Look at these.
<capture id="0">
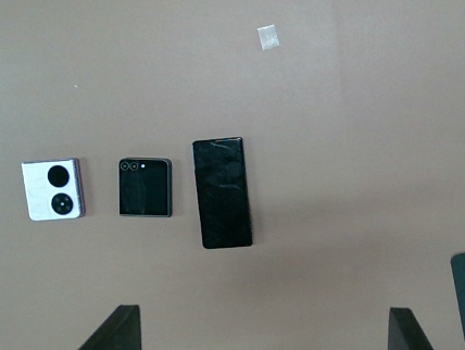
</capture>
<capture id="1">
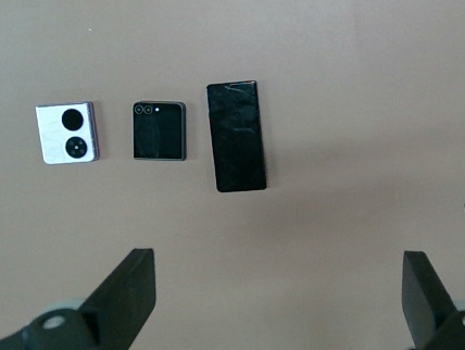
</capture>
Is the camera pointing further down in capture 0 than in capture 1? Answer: no
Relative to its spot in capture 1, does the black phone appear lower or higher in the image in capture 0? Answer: lower
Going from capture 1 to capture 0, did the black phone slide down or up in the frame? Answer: down
